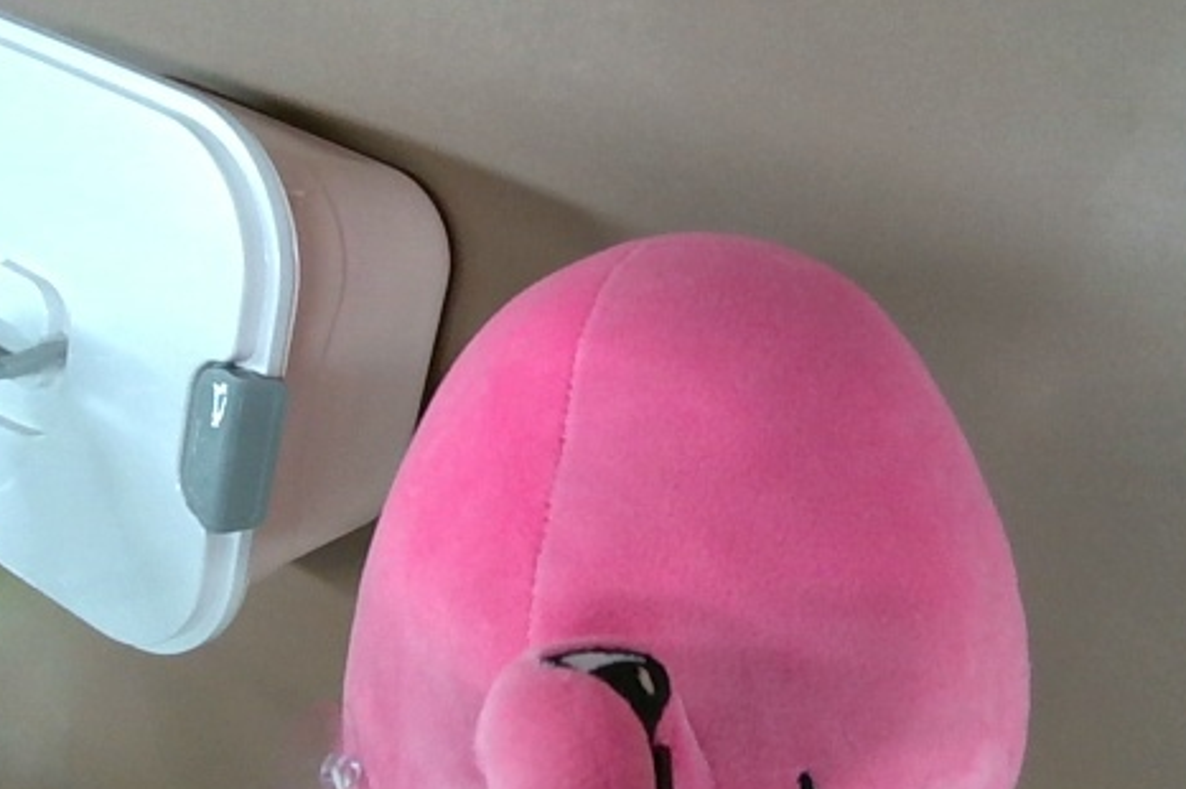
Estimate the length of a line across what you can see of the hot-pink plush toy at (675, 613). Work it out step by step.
Actual size ≈ 12.8 cm
Edge pixels: (352, 754), (982, 480)
Size in pixels = √((982 - 352)² + (754 - 480)²) = 687 px
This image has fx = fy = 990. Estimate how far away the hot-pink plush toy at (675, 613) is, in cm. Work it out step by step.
Depth = focal length × actual size / size in pixels = 990 × 12.8 / 687 = 18.4 cm
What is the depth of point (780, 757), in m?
0.162
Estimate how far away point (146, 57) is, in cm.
56.3
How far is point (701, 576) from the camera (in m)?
0.169
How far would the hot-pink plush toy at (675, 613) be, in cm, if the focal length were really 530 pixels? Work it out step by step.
Depth = focal length × actual size / size in pixels = 530 × 12.8 / 687 = 9.9 cm
